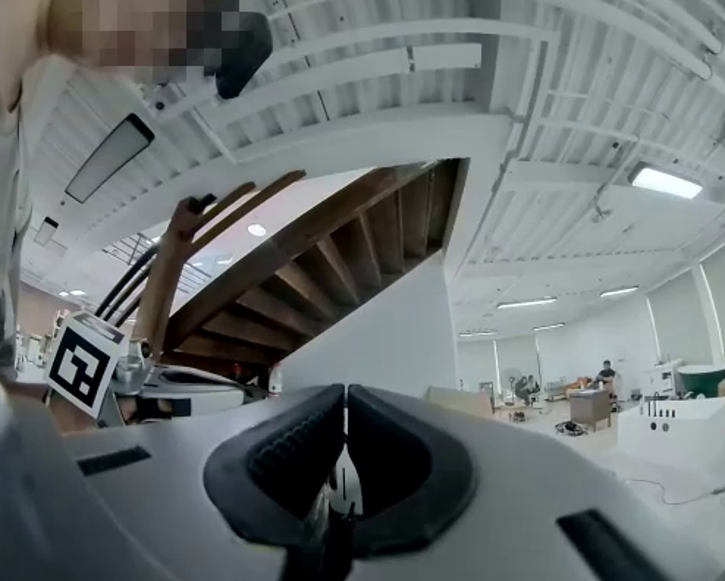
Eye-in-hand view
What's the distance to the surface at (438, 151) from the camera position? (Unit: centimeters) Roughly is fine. 106 centimeters
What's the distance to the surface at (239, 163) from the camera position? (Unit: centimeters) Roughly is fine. 108 centimeters
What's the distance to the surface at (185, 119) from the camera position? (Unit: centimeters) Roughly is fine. 94 centimeters
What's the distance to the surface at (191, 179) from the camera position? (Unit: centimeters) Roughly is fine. 125 centimeters
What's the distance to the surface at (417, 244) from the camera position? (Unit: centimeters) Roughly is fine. 202 centimeters
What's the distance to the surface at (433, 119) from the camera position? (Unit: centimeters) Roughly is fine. 88 centimeters
